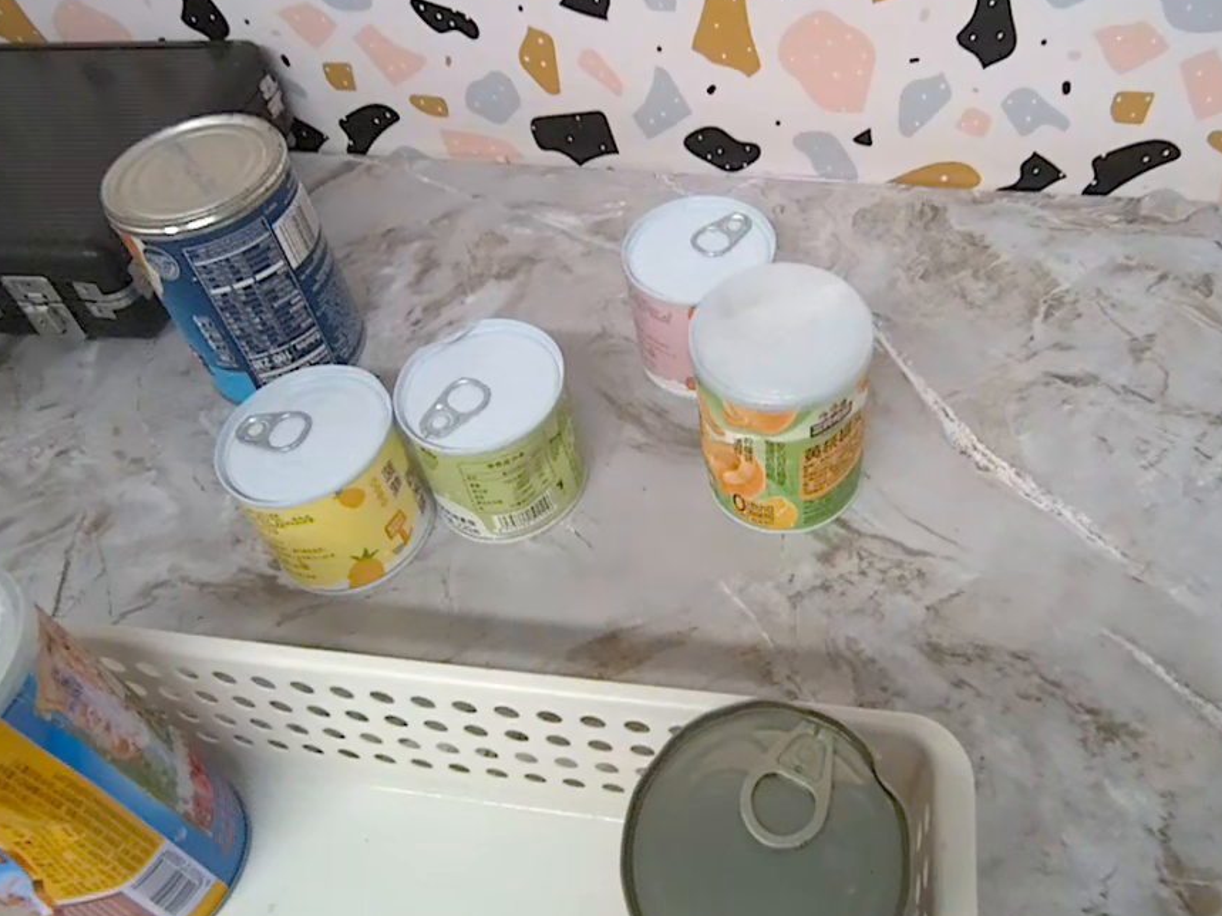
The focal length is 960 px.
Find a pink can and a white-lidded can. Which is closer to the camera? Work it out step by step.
Pink can: pixel (700, 239), depth ≈ 47.1 cm
White-lidded can: pixel (482, 406), depth ≈ 41.4 cm
Comparison: 41.4 < 47.1
Closer: white-lidded can
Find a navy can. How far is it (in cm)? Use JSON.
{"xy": [208, 204], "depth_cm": 43.3}
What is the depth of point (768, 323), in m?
0.39
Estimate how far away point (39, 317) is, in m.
0.53
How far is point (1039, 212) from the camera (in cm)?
55.7
